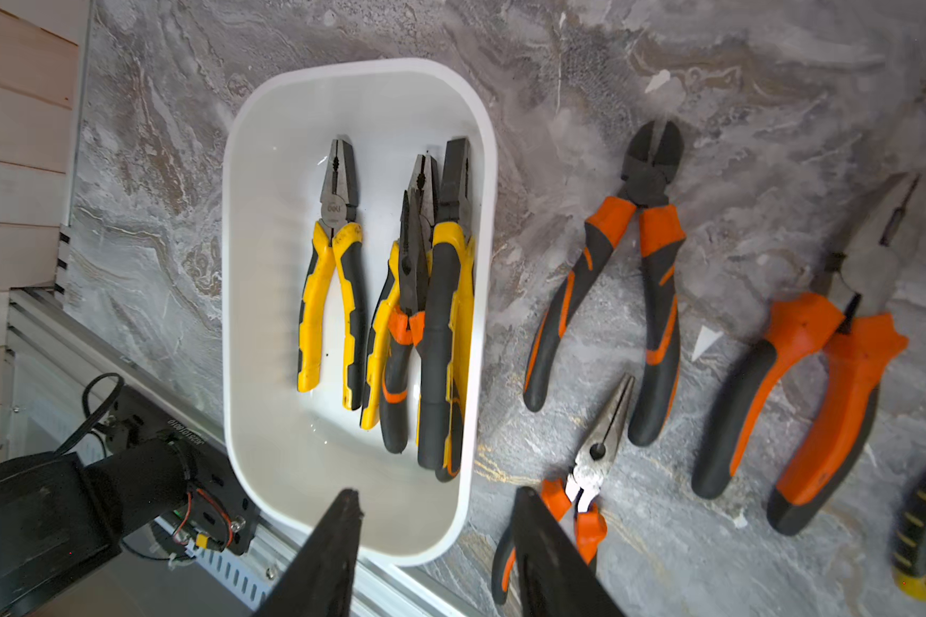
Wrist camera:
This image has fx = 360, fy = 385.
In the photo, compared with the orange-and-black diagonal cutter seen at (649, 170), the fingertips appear lower.
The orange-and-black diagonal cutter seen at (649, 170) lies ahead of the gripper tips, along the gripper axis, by 13.2 centimeters.
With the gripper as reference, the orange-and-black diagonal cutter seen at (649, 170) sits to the right.
